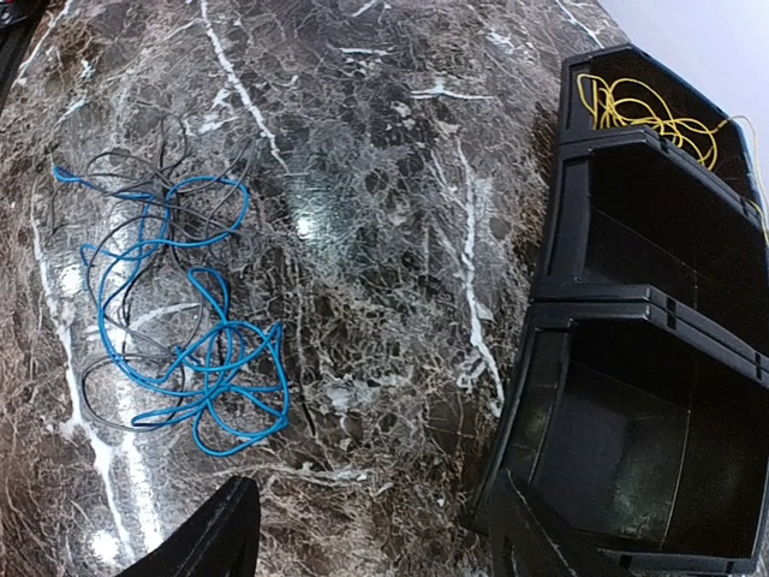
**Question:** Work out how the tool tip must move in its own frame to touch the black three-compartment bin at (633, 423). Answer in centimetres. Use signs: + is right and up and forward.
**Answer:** [16.9, -8.7, 10.1]

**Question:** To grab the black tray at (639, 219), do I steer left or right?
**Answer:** right

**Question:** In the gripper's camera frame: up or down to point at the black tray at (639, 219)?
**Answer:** up

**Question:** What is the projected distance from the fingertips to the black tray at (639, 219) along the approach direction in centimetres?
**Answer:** 19.6

